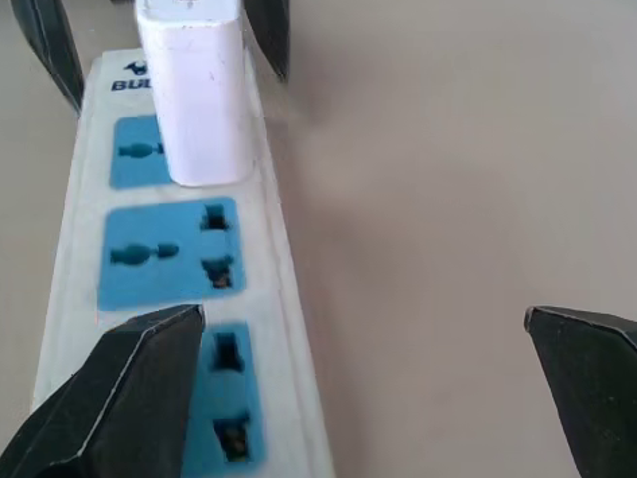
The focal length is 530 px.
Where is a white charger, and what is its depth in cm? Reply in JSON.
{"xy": [194, 65], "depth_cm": 12.0}
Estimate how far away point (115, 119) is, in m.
0.162
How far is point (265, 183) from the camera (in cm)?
14.9
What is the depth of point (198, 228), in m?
0.137
